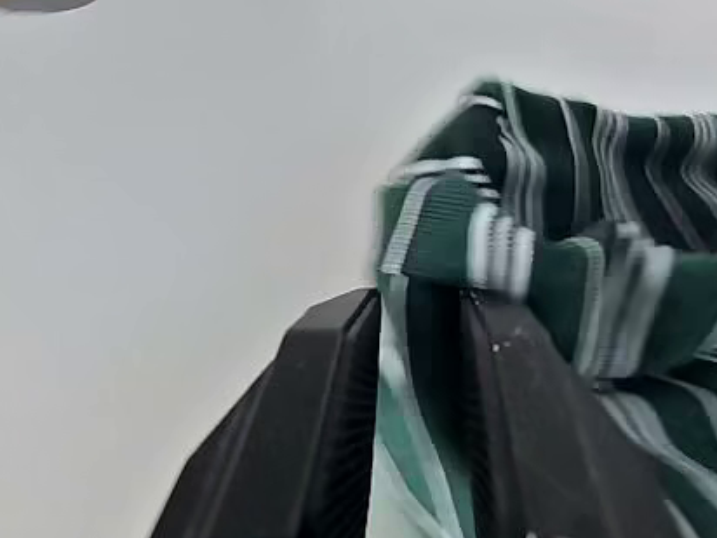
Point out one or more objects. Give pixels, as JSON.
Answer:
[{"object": "white table", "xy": [138, 216]}]

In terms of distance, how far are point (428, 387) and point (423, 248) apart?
1.02 inches

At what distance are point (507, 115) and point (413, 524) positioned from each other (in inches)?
4.20

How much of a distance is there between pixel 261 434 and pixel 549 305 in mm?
55

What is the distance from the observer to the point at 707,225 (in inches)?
6.33

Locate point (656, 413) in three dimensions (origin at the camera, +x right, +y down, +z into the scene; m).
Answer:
(0.071, 0.035, 0.117)

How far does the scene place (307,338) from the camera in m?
0.074

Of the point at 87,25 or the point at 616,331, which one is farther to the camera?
the point at 87,25

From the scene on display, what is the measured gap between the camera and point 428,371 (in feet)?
0.308

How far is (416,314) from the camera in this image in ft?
0.298

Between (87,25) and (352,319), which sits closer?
(352,319)

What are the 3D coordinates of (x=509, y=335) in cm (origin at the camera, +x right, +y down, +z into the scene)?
(2.1, 0.9, 7.0)

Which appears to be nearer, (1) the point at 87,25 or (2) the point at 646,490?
(2) the point at 646,490

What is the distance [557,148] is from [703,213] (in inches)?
2.35

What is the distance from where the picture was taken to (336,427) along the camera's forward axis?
0.205ft

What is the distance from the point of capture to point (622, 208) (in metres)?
0.159

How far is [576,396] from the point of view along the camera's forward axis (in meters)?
0.060

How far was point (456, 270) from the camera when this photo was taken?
0.087 metres
